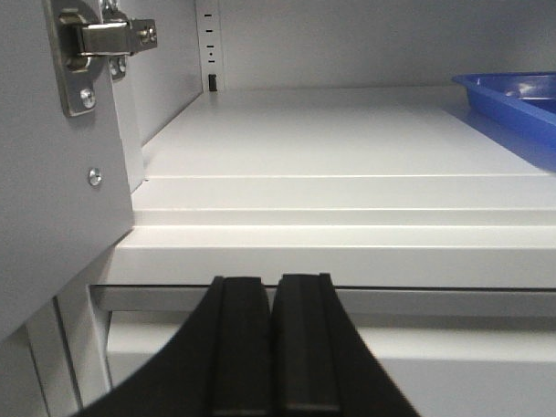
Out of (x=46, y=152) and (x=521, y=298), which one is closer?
(x=46, y=152)

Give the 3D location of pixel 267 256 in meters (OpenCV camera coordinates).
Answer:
(-0.006, 0.026, 0.240)

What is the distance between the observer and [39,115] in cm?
17.9

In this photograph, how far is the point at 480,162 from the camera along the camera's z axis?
327 mm

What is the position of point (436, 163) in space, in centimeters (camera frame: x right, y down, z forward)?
(11.5, -3.3, 32.8)

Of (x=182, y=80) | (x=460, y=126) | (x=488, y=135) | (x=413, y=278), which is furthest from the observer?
(x=182, y=80)

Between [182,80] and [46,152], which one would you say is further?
[182,80]

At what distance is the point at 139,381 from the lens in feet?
0.24

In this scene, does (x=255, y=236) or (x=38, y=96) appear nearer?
(x=38, y=96)

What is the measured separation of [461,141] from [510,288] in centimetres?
16.8

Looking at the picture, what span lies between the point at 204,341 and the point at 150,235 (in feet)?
0.58

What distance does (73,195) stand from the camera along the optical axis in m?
0.20

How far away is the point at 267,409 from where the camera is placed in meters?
0.07

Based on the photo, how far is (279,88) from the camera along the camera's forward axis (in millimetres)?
647

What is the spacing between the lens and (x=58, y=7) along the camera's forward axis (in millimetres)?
185

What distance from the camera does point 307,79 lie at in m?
0.64

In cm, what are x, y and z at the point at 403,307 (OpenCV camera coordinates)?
(6.8, 5.4, 24.8)

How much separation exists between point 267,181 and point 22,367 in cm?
19.2

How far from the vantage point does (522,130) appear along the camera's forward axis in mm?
373

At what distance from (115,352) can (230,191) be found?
0.12m

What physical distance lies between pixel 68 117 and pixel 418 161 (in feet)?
0.79

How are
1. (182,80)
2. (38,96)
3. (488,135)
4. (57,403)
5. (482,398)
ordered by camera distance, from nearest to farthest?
(38,96), (482,398), (57,403), (488,135), (182,80)

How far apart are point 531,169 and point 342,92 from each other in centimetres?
32.6
